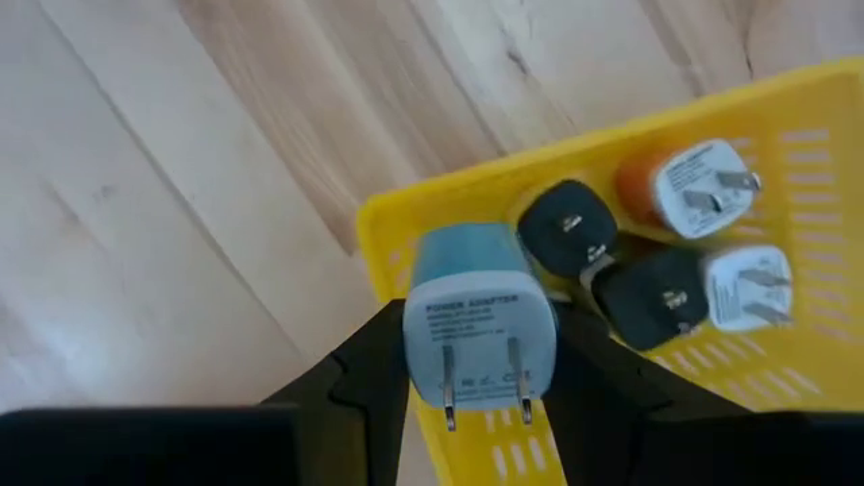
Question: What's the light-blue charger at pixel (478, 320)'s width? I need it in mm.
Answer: Probably around 30 mm.

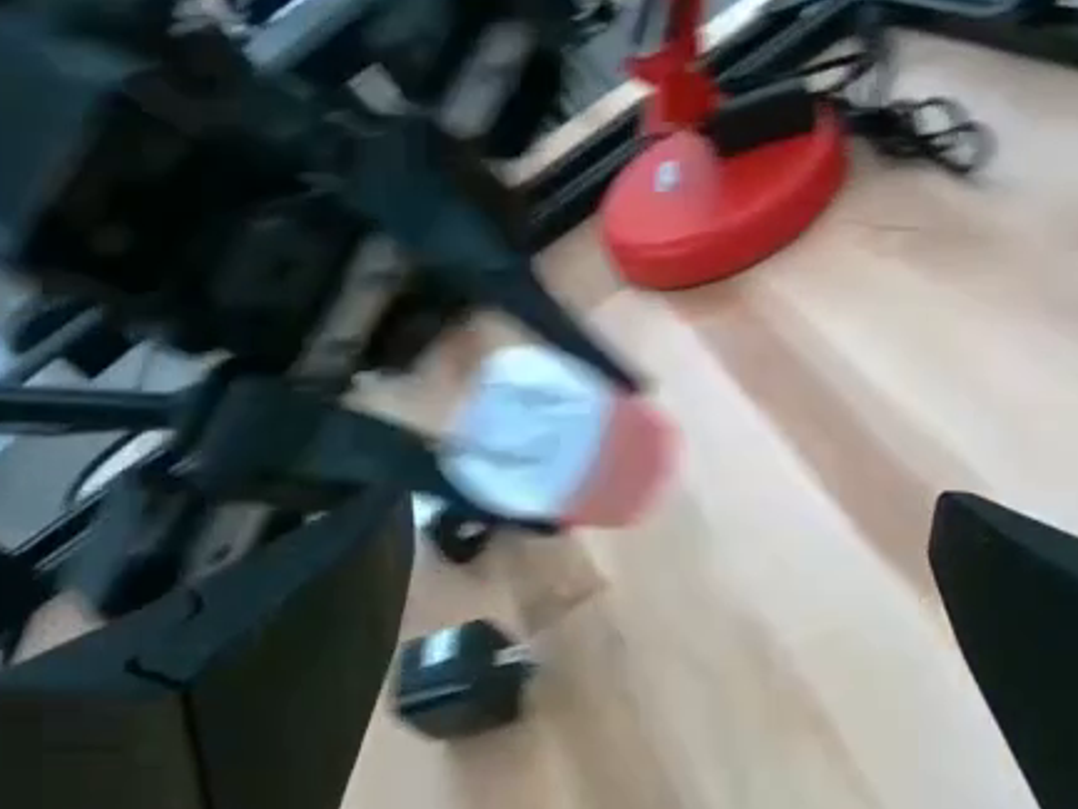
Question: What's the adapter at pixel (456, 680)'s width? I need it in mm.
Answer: Probably around 53 mm.

